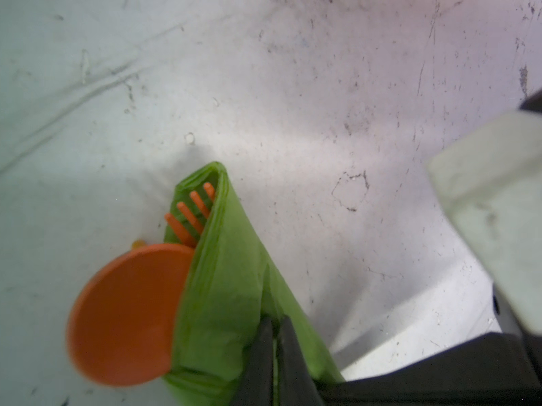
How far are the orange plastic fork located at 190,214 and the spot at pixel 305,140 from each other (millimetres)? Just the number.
61
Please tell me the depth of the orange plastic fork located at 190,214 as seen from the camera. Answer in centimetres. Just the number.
8.6
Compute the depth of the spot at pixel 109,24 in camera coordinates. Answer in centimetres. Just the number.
7.8
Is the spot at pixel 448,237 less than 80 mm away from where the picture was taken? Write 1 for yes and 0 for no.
0
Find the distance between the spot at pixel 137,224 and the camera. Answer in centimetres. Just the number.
8.4
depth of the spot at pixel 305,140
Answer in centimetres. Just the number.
10.9
